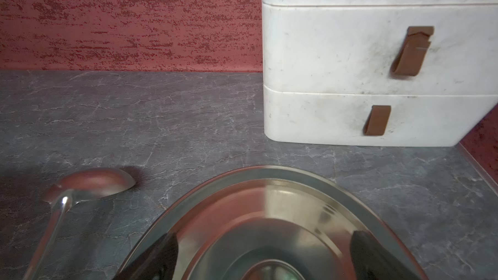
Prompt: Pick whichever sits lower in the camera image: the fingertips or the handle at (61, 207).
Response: the fingertips

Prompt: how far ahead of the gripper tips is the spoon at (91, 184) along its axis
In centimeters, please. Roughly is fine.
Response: 9

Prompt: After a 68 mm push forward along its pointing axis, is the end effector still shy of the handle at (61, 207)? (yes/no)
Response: yes

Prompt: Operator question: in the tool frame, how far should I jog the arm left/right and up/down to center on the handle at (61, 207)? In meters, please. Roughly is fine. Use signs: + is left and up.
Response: +0.22, -0.07

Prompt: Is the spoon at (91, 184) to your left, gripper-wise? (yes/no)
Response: yes

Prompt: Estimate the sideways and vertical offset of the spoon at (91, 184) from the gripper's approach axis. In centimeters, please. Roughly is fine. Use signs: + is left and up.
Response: +18, -4

